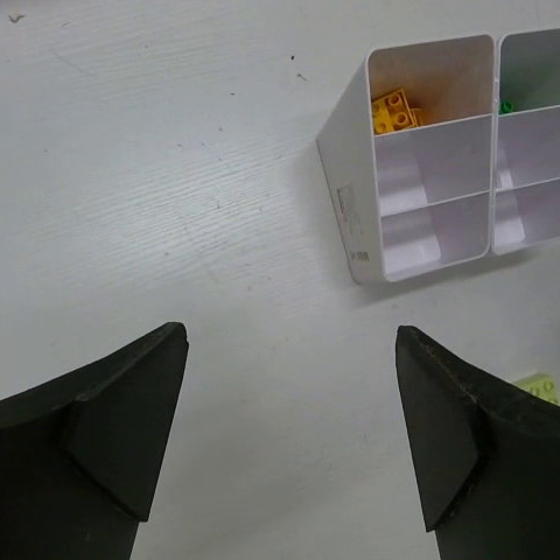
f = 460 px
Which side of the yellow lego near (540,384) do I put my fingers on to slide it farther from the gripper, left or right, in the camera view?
left
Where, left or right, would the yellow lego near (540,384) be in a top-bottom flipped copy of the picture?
right
